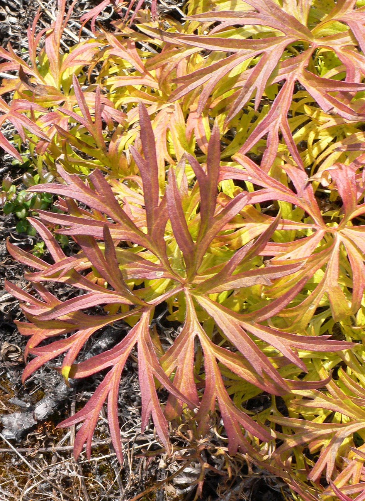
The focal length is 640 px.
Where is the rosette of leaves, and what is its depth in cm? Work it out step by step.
Position in the image: (155, 277)
Endpoints: (59, 170), (270, 437)
Span in pixels = √((270 - 59)² + (437 - 170)²) = 340 px
Physical span ≈ 13.5 cm
Distance = focal length · physical span / span in pixels = 640 · 13.5 / 340 = 25.4 cm
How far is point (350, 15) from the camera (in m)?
0.26
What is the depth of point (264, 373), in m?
0.25
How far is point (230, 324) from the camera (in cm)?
24.7
